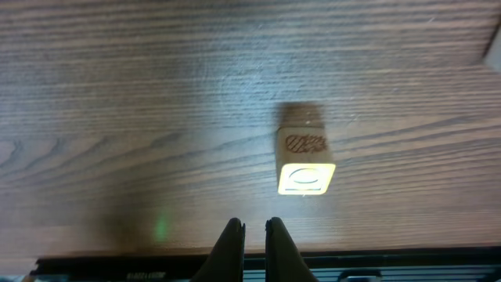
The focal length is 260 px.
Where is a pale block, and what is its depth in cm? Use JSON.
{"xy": [306, 166], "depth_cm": 14.1}
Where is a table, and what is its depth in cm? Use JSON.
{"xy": [118, 94], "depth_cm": 14.3}
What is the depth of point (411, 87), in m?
0.139
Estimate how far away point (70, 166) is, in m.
0.190
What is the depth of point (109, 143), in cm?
17.2
